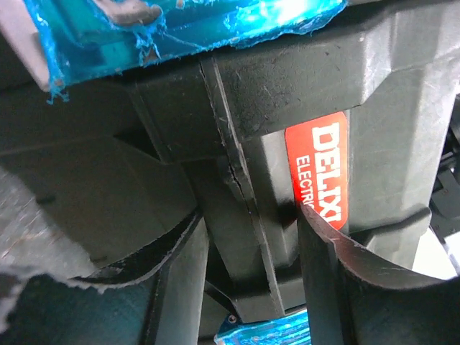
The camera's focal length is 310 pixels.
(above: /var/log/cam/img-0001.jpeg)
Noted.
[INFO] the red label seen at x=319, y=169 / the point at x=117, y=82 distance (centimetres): 8.3
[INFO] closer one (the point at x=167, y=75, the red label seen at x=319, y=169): point at x=167, y=75
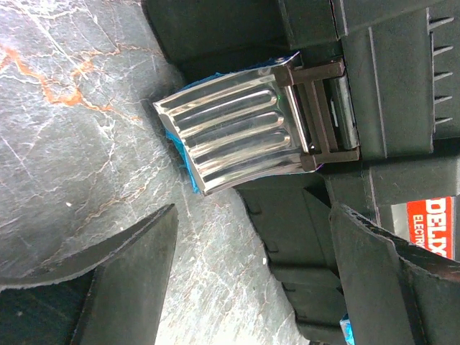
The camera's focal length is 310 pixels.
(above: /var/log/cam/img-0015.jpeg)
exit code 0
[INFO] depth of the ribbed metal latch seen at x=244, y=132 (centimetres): 16.4
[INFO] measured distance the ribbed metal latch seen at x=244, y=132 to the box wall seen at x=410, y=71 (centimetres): 8.4
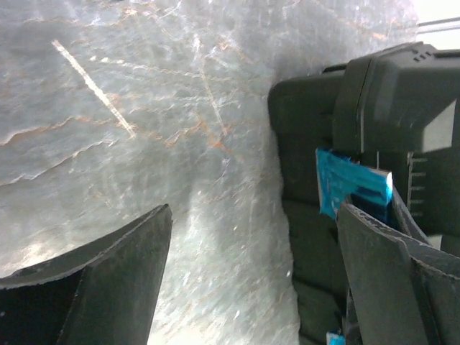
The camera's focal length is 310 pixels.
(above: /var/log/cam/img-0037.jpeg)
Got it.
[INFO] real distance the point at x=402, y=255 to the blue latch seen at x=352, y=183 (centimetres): 16.8
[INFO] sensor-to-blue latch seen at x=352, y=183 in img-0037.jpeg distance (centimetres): 24.2
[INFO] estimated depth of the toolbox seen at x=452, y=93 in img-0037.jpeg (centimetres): 20.0
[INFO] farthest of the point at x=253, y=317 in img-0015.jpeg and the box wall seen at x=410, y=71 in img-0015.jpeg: point at x=253, y=317 in img-0015.jpeg
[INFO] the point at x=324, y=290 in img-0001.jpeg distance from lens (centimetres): 9.0
